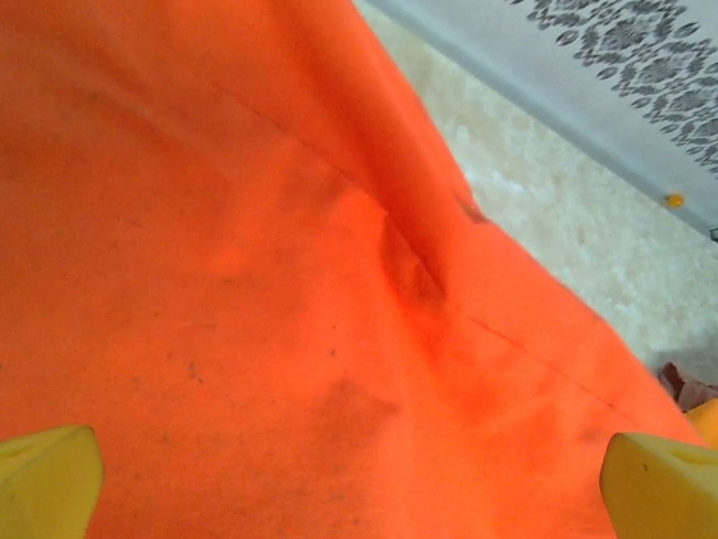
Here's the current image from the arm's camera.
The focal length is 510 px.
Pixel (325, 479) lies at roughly 19.4 centimetres from the camera.
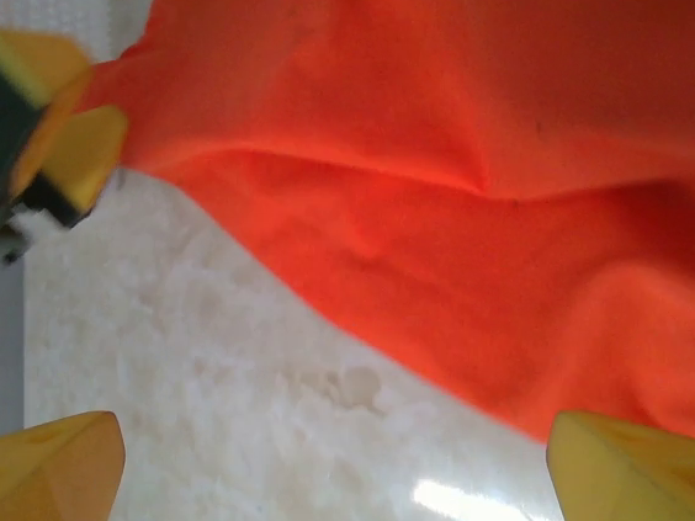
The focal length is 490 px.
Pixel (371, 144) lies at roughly 22.4 centimetres from the camera.
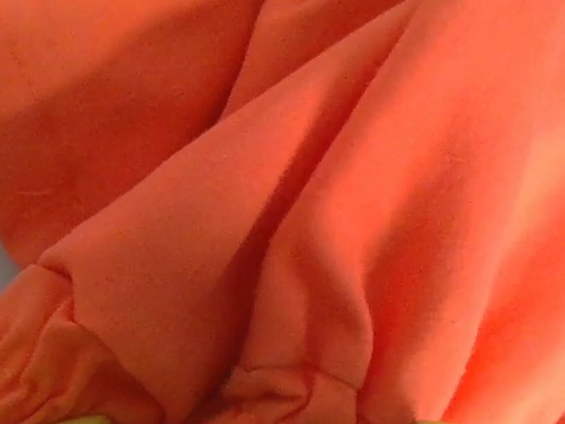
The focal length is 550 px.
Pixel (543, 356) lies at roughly 12.7 centimetres from the camera.
